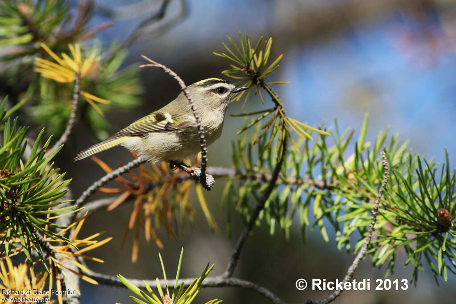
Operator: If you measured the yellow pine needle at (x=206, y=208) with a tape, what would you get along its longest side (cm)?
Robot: around 2.7 cm
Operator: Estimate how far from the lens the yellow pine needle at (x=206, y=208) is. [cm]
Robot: 29.6 cm from the camera.
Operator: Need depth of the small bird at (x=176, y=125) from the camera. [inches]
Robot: 12.5 in, roughly.
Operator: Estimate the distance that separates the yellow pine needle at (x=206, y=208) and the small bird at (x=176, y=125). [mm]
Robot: Close to 53 mm.
